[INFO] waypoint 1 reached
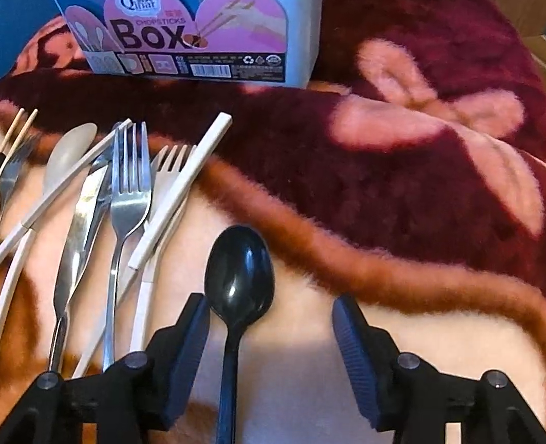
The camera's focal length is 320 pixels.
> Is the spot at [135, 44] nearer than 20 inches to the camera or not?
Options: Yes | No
Yes
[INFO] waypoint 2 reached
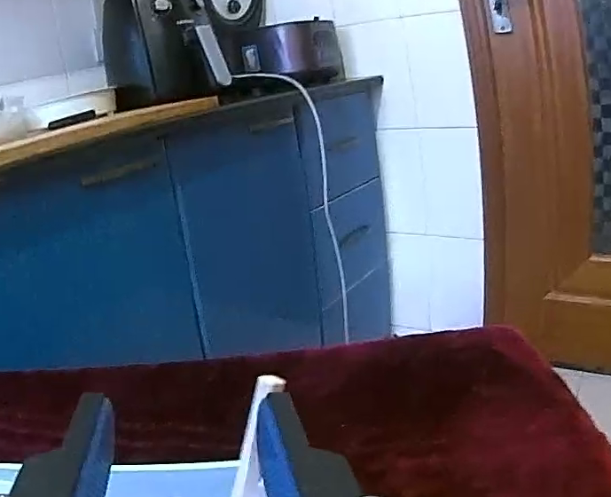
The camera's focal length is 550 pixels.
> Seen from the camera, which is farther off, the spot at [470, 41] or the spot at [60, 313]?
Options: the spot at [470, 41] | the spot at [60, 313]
the spot at [470, 41]
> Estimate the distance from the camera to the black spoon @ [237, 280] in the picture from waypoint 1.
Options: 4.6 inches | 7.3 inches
4.6 inches
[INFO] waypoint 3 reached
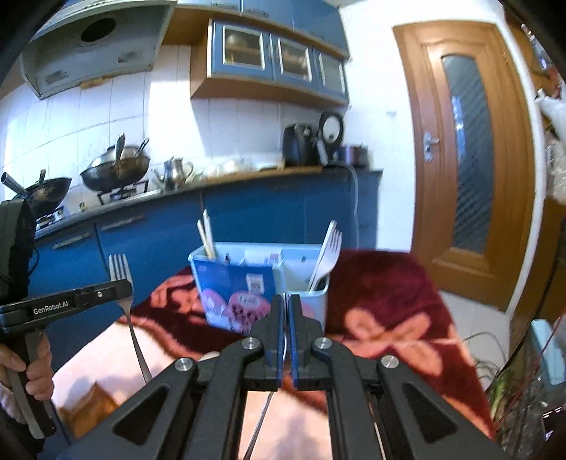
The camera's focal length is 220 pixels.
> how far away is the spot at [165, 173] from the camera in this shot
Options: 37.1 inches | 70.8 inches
37.1 inches
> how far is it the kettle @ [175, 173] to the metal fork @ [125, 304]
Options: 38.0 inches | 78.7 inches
38.0 inches
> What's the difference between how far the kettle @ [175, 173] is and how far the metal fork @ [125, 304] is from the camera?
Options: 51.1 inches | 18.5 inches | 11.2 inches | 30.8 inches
30.8 inches
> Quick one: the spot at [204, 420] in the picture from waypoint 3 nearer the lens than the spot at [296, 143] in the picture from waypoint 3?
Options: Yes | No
Yes
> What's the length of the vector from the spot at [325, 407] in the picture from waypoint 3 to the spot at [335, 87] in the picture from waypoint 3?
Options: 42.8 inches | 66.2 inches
66.2 inches
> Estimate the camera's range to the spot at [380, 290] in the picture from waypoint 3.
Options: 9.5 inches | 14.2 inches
14.2 inches
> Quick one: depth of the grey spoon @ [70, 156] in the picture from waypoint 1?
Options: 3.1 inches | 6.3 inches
6.3 inches
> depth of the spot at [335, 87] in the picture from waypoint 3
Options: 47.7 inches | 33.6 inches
47.7 inches
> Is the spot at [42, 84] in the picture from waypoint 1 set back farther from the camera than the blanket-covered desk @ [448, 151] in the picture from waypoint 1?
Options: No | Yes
Yes
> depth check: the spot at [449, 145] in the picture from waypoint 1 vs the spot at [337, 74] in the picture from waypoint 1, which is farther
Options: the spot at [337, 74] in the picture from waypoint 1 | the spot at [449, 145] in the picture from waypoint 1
the spot at [337, 74] in the picture from waypoint 1
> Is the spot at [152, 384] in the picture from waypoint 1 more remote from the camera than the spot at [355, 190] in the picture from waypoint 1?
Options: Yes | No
No
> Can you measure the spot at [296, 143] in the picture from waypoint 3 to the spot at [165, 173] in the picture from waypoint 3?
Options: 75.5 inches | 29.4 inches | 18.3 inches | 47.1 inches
29.4 inches
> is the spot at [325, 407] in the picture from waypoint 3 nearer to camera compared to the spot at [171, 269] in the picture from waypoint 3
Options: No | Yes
Yes
